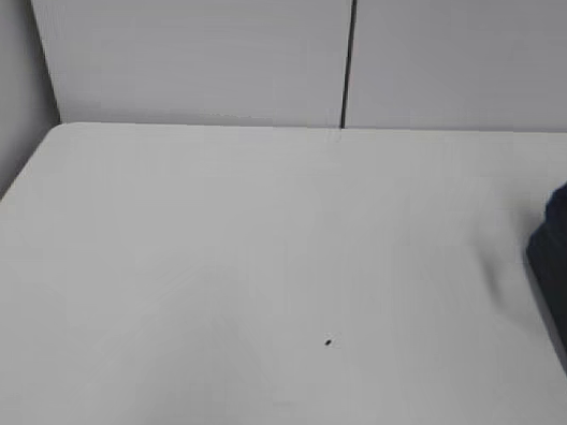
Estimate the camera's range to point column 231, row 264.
492 millimeters.
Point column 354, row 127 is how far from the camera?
692 millimeters.
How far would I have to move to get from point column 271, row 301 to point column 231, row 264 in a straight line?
56 millimeters.
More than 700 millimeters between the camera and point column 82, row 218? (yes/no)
No.
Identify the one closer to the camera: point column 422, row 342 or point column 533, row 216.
Point column 422, row 342.
